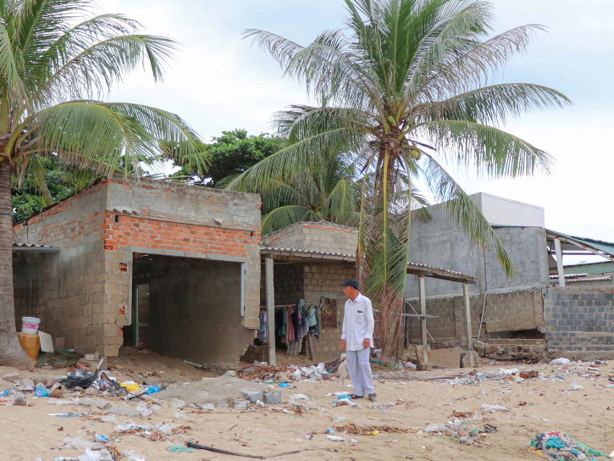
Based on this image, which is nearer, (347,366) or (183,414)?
(183,414)

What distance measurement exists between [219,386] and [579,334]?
10.4m

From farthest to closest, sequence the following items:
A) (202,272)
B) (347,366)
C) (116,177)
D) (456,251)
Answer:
(456,251), (202,272), (116,177), (347,366)

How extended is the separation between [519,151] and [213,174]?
14.0 metres

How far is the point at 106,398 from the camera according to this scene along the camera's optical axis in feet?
26.9

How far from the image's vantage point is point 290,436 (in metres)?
6.54

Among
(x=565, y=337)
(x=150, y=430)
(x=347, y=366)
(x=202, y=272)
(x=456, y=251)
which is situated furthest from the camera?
(x=456, y=251)

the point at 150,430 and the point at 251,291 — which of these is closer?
the point at 150,430

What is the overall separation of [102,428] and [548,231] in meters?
14.8

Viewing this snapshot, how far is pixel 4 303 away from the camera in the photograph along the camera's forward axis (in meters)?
10.0

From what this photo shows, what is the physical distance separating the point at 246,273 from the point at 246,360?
2732 millimetres

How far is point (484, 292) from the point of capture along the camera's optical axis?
1946 cm

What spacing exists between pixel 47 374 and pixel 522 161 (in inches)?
324

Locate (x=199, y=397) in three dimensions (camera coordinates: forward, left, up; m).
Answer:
(7.78, 1.19, -1.84)

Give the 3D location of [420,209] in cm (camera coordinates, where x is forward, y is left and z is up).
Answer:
(1712, -274, 50)

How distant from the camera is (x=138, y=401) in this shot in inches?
309

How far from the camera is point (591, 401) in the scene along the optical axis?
9.00 metres

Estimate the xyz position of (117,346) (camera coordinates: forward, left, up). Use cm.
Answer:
(1087, 293, -178)

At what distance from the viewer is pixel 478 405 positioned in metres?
8.50

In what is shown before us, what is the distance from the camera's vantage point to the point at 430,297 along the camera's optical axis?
20715mm

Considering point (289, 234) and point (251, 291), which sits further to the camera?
point (289, 234)

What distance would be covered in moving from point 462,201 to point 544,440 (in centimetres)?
645

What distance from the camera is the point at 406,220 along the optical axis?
1238cm
